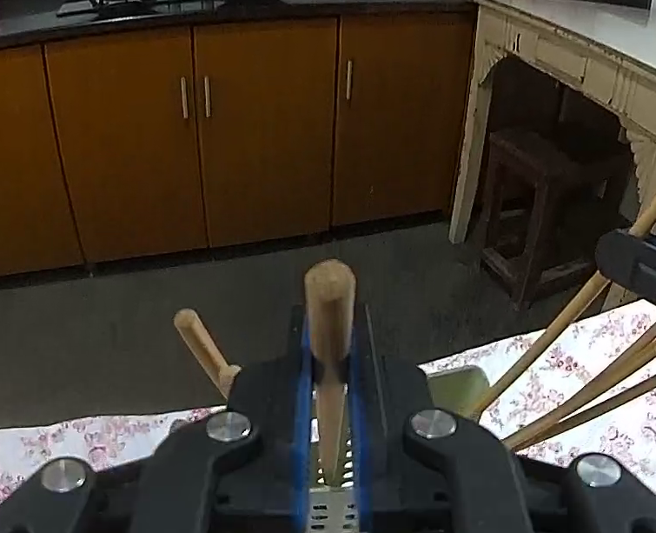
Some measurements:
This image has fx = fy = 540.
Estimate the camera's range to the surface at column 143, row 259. 1.610m.
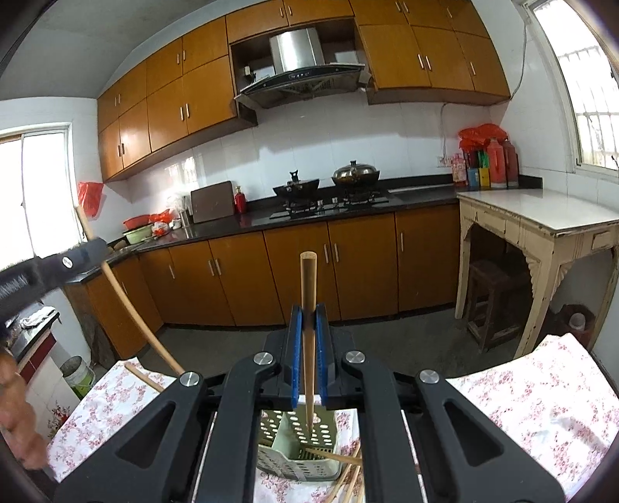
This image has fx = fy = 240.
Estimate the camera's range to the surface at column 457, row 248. 1.268m.
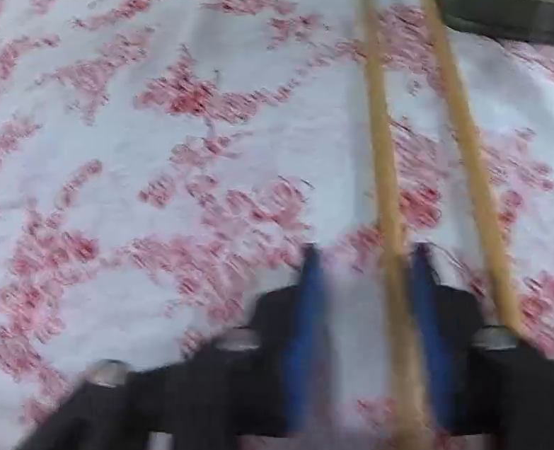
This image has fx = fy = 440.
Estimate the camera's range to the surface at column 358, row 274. 0.132m.
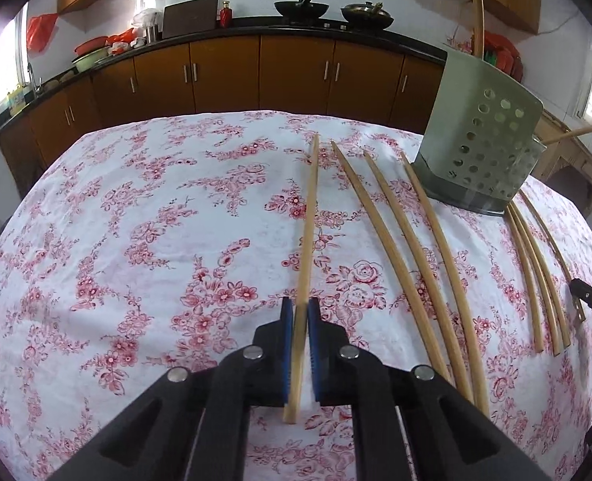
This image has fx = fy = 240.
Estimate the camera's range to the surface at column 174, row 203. 0.179m.
